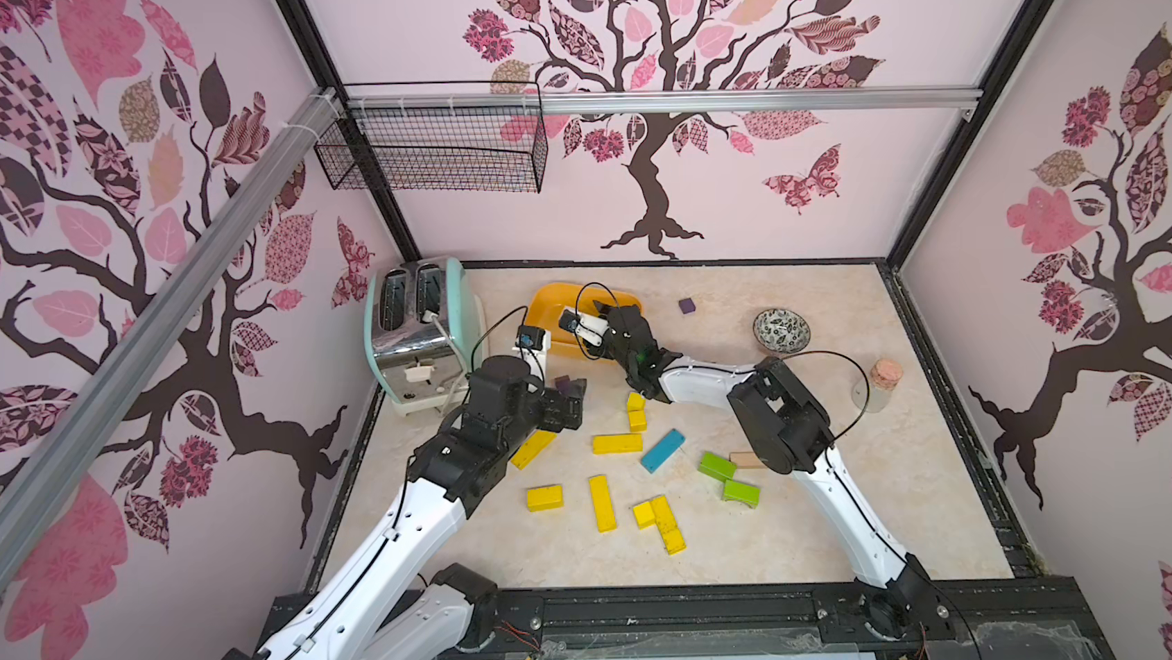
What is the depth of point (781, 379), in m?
0.66
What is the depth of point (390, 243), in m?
1.16
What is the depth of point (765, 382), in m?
0.68
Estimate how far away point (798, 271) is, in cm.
122.6
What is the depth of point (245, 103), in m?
0.73
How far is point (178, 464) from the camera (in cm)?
62.1
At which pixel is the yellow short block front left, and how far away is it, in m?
(553, 497), 0.857 m
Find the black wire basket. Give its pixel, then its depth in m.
(357, 152), 1.025 m
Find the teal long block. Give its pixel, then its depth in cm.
(652, 461), 91.4 cm
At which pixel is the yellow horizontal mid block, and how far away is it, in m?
(601, 443), 0.932 m
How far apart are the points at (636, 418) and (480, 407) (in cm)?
42.9
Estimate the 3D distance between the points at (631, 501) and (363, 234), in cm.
73.2
